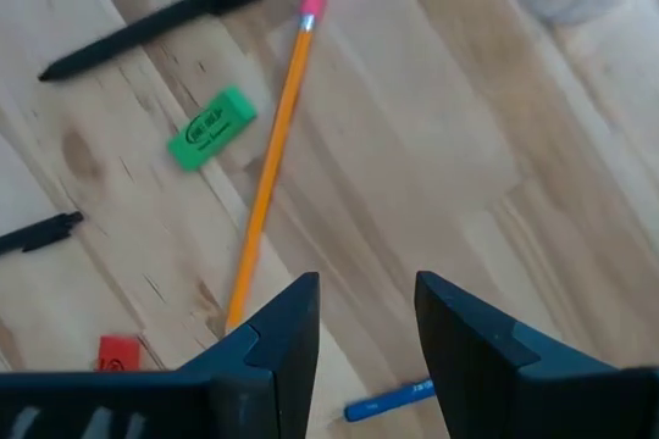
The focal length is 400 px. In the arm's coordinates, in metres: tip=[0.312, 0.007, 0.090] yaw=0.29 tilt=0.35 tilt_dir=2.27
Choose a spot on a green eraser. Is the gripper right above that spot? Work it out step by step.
Green eraser: at (227, 115)
Where the gripper would land: (381, 247)
Offset right in the image ≈ -0.081 m
Offset up in the image ≈ 0.069 m
Image right, in the arm's axes = (cos(yaw), sin(yaw)) = (cos(0.29), sin(0.29)) = (0.958, 0.286)
Image up, in the arm's axes = (-sin(yaw), cos(yaw)) = (-0.286, 0.958)
Move = offset right × image right + offset up × image up = -0.081 × (0.958, 0.286) + 0.069 × (-0.286, 0.958) = (-0.097, 0.043) m
Goal = tip + move = (0.312, 0.007) + (-0.097, 0.043) = (0.215, 0.050) m
Distance to move = √((-0.097)² + 0.043²) = 0.106 m
Lined up (within 0.02 m)? 0.106 ≥ 0.02, so no
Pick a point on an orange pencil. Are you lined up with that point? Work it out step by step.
Orange pencil: at (300, 60)
Where the gripper would land: (381, 247)
Offset right in the image ≈ -0.041 m
Offset up in the image ≈ 0.096 m
Image right, in the arm's axes = (cos(yaw), sin(yaw)) = (cos(0.29), sin(0.29)) = (0.958, 0.286)
Image up, in the arm's axes = (-sin(yaw), cos(yaw)) = (-0.286, 0.958)
Move = offset right × image right + offset up × image up = -0.041 × (0.958, 0.286) + 0.096 × (-0.286, 0.958) = (-0.067, 0.080) m
Goal = tip + move = (0.312, 0.007) + (-0.067, 0.080) = (0.245, 0.087) m
Distance to move = √((-0.067)² + 0.080²) = 0.104 m
Lined up (within 0.02 m)? 0.104 ≥ 0.02, so no
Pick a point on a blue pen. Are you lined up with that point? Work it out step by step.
Blue pen: at (420, 390)
Where the gripper would land: (381, 247)
Offset right in the image ≈ 0.021 m
Offset up in the image ≈ -0.076 m
Image right, in the arm's axes = (cos(yaw), sin(yaw)) = (cos(0.29), sin(0.29)) = (0.958, 0.286)
Image up, in the arm's axes = (-sin(yaw), cos(yaw)) = (-0.286, 0.958)
Move = offset right × image right + offset up × image up = 0.021 × (0.958, 0.286) + (-0.076) × (-0.286, 0.958) = (0.042, -0.067) m
Goal = tip + move = (0.312, 0.007) + (0.042, -0.067) = (0.354, -0.060) m
Distance to move = √(0.042² + (-0.067)²) = 0.079 m
Lined up (within 0.02 m)? 0.079 ≥ 0.02, so no
